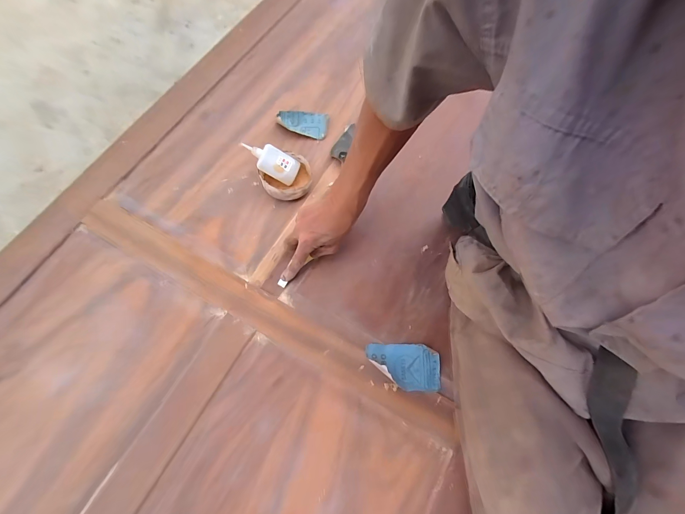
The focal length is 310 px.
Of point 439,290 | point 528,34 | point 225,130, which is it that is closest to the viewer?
point 528,34

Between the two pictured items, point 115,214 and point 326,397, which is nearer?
point 326,397

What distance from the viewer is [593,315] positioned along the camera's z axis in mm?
246

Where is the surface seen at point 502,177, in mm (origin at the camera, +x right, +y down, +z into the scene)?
(106, -53, 205)

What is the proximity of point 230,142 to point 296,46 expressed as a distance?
0.294 m

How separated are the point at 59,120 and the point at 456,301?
5.965 ft

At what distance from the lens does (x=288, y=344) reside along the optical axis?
1.588 ft

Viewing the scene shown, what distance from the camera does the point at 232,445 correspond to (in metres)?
0.435

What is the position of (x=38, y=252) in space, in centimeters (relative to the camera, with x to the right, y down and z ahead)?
(-55.3, -0.9, 56.1)

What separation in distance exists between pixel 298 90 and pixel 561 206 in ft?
2.080

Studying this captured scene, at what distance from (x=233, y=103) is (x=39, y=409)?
0.653 m

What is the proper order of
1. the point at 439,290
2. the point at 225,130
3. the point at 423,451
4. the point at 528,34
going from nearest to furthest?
1. the point at 528,34
2. the point at 423,451
3. the point at 439,290
4. the point at 225,130

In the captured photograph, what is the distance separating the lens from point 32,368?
0.475 m

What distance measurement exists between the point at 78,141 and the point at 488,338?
1646 mm

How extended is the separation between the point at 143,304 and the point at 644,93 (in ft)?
2.054

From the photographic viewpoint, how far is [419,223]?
0.569 metres

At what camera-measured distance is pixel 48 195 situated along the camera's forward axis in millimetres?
1129

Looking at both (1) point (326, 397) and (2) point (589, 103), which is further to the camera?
(1) point (326, 397)

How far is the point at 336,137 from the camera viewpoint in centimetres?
63.9

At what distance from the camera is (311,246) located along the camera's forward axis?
1.544 ft

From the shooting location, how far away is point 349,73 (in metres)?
0.691

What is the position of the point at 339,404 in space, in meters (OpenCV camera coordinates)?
(-0.005, 0.216, 0.452)

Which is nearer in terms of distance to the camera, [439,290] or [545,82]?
[545,82]
